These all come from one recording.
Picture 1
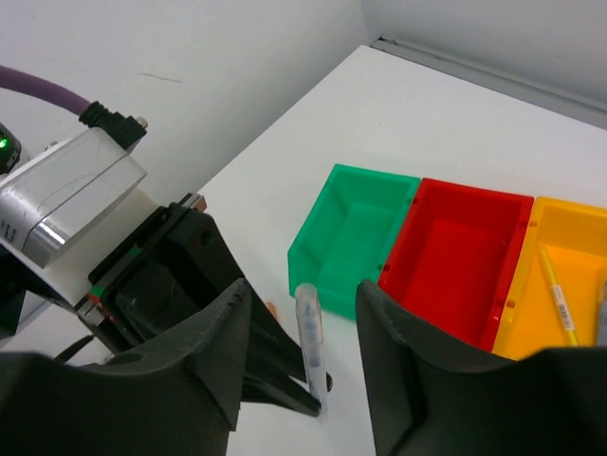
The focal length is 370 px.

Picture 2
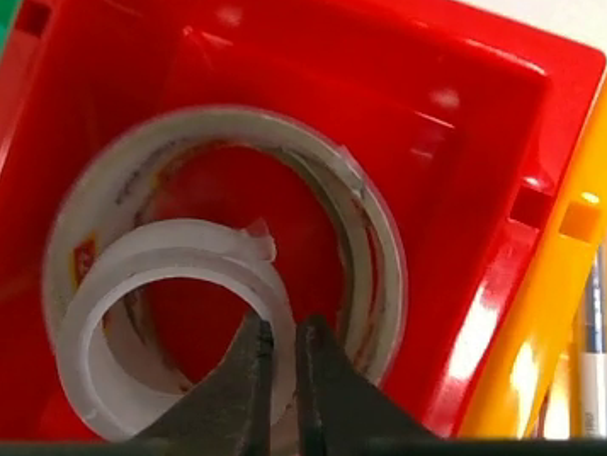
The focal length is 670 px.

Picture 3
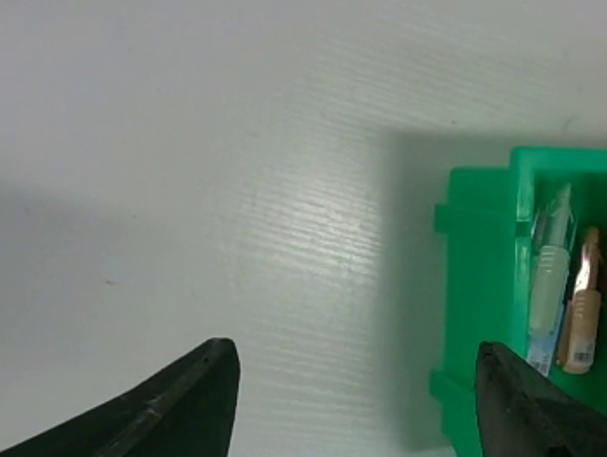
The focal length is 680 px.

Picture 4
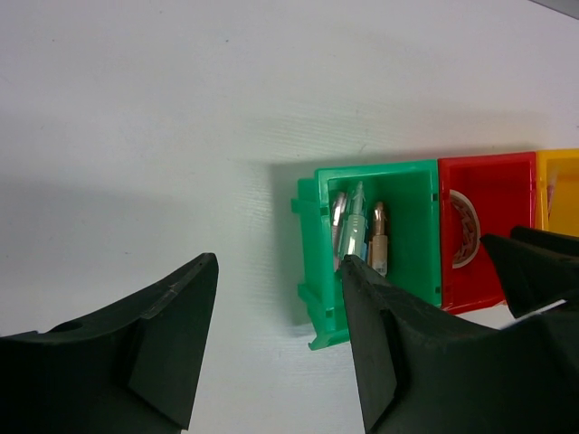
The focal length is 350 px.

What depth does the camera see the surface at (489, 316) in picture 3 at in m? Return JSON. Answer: {"answer_m": 0.296}
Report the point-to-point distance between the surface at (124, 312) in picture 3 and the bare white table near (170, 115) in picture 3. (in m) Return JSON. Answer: {"answer_m": 0.092}
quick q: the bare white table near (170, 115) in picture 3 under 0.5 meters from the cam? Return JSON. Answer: {"answer": true}
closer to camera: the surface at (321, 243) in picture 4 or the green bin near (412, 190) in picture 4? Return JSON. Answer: {"answer": "surface at (321, 243) in picture 4"}
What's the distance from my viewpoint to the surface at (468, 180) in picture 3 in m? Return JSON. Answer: {"answer_m": 0.321}
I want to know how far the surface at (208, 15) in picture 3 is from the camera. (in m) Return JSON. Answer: {"answer_m": 0.318}
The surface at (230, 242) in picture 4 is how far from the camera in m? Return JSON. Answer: {"answer_m": 0.346}
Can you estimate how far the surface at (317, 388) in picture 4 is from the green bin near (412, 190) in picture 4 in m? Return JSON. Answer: {"answer_m": 0.238}
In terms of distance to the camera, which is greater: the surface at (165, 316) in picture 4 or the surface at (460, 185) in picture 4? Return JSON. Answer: {"answer": "surface at (460, 185) in picture 4"}
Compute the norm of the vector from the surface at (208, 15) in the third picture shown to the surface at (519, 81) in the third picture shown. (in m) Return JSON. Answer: {"answer_m": 0.164}
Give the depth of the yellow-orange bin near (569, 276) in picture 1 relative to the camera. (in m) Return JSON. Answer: {"answer_m": 0.395}
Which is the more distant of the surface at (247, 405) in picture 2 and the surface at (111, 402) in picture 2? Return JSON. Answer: {"answer": "surface at (111, 402) in picture 2"}
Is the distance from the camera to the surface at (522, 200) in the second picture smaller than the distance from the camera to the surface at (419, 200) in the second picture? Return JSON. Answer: {"answer": true}
